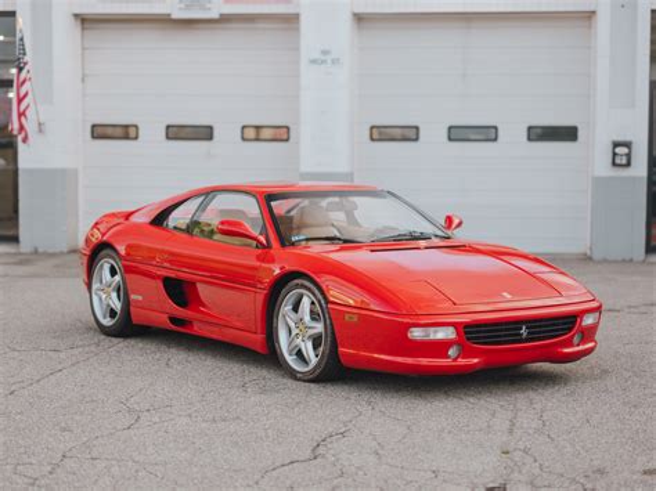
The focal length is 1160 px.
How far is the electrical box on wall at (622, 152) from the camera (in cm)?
1452.3
